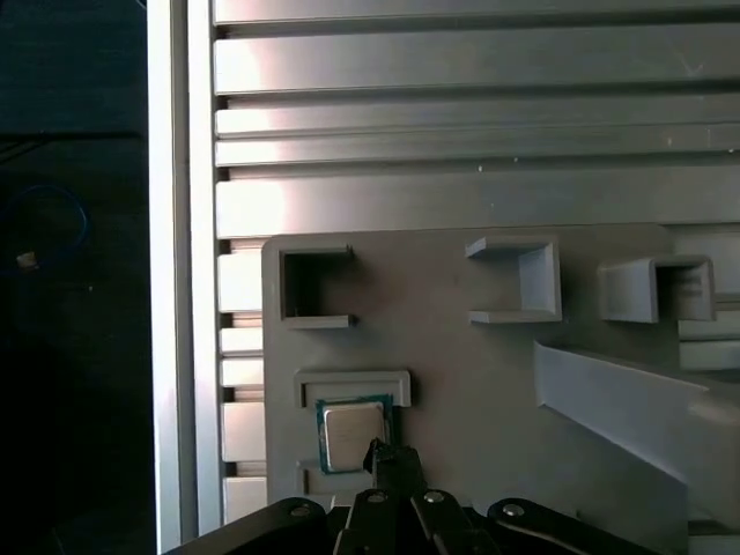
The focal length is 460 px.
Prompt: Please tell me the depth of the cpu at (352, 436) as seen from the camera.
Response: 0.222 m

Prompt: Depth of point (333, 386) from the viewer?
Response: 0.228 m

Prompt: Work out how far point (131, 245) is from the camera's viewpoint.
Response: 1.121 m

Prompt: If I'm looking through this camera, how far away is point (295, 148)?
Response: 0.249 m

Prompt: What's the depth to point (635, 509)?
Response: 0.235 m

